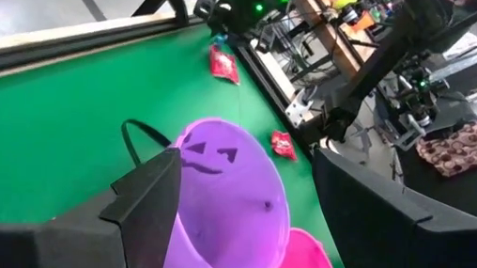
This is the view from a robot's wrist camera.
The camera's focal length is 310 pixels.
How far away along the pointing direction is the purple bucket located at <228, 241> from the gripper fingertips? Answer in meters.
0.221 meters more.
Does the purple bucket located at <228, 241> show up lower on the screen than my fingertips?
Yes.
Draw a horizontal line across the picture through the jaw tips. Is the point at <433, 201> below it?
Yes.
